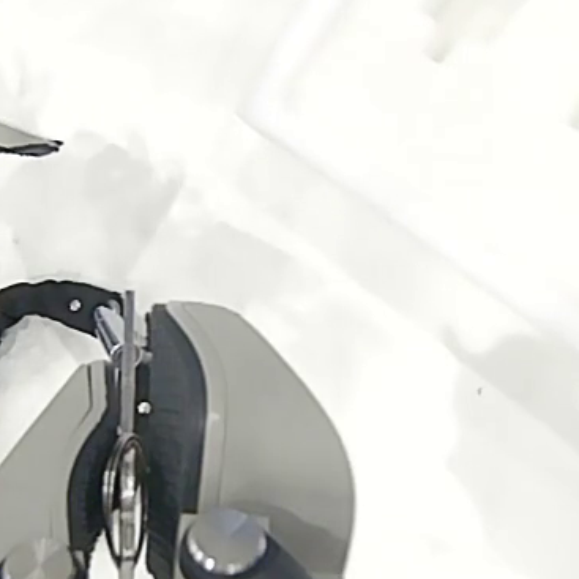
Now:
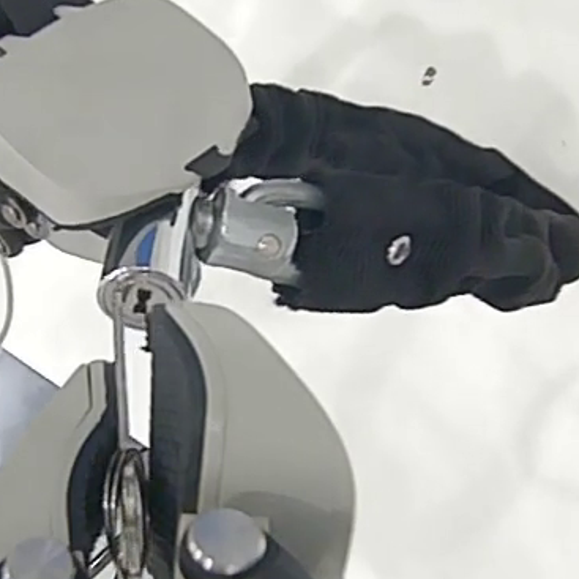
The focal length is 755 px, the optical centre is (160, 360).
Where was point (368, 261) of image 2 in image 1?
hidden
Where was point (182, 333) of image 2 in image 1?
on the gripper
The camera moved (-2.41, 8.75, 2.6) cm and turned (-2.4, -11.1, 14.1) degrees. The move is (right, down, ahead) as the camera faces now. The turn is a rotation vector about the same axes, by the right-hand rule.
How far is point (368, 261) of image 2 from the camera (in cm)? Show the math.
In image 1: hidden, so can't triangulate
Estimated depth ≈ 21.4 cm
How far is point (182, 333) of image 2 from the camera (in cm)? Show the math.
In image 1: it moves with the camera, so can't triangulate
Estimated depth ≈ 12.0 cm
